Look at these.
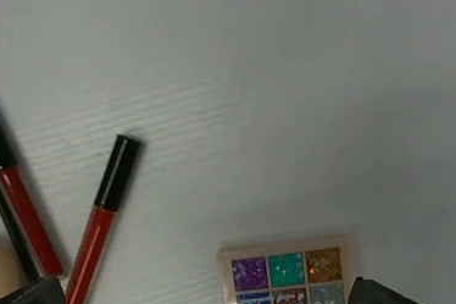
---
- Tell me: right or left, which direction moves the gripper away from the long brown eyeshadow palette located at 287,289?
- Left
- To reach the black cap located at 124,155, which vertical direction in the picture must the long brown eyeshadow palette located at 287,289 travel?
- Up
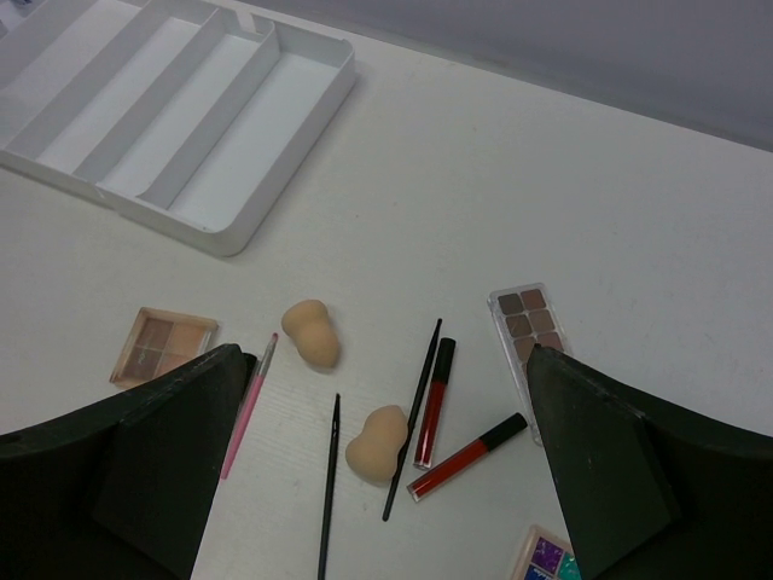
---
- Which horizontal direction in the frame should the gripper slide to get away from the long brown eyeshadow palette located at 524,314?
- Left
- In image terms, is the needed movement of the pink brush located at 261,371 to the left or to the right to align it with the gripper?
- Right
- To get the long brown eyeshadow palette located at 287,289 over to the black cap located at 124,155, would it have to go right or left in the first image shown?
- Left
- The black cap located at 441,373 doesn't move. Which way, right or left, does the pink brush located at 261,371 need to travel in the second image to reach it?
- Right
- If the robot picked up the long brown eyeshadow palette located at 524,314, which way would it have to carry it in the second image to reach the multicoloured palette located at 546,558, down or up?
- Down
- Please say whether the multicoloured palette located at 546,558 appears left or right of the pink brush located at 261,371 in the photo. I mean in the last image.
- Right
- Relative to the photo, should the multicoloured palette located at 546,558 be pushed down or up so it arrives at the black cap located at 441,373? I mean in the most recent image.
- Up
